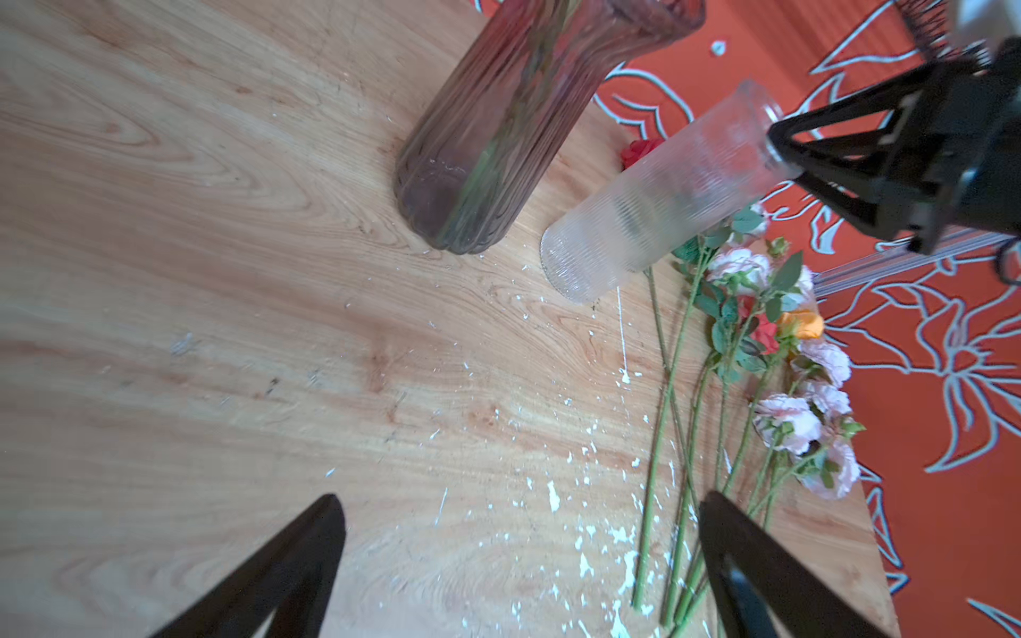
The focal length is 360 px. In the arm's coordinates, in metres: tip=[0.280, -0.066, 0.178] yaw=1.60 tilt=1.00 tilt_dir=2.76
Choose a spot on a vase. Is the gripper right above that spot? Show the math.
Vase: pixel (498, 120)
Where the gripper would land: (376, 493)
Gap right in the image ≈ 0.014 m
Gap up in the image ≈ 0.184 m
Image right, in the arm's axes = (cos(yaw), sin(yaw)) = (cos(1.60), sin(1.60)) = (-0.029, 1.000)
Image up, in the arm's axes = (-sin(yaw), cos(yaw)) = (-1.000, -0.029)
Move = gap right × image right + gap up × image up = 0.014 × (-0.029, 1.000) + 0.184 × (-1.000, -0.029) = (-0.184, 0.009) m
Goal = tip + move = (0.280, -0.066) + (-0.184, 0.009) = (0.096, -0.057) m
Length of the move = √((-0.184)² + 0.009²) = 0.184 m
Lined up (within 0.02 m)? 0.184 ≥ 0.02, so no
